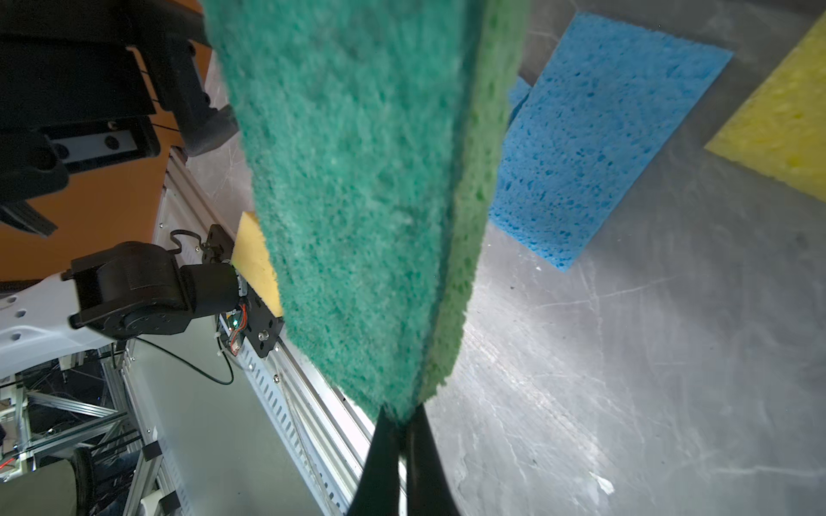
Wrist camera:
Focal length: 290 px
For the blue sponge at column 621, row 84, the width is 8 cm.
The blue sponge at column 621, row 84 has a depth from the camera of 16 cm.
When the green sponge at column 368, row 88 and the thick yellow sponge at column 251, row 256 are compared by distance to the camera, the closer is the green sponge.
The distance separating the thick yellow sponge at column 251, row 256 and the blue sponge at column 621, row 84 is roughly 37 cm.
